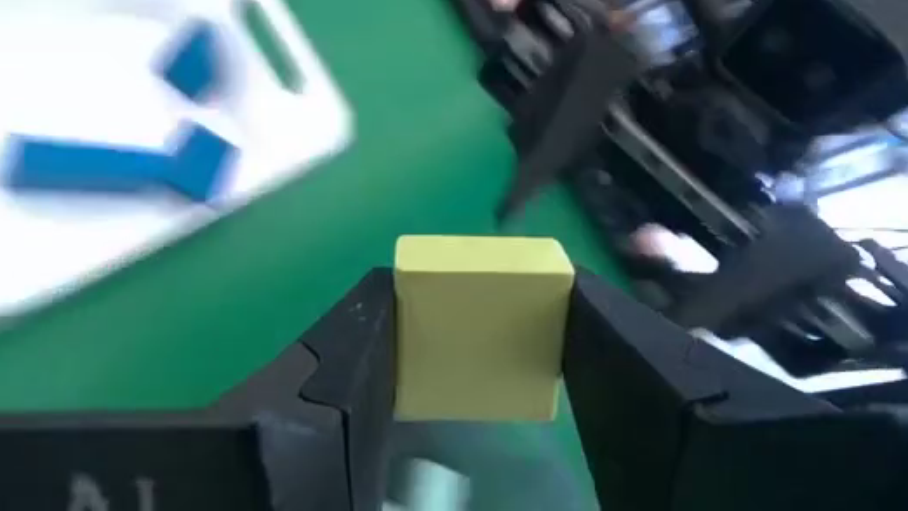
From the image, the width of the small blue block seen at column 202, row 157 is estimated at 26 millimetres.
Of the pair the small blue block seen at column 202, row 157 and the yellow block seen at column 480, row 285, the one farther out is the small blue block.
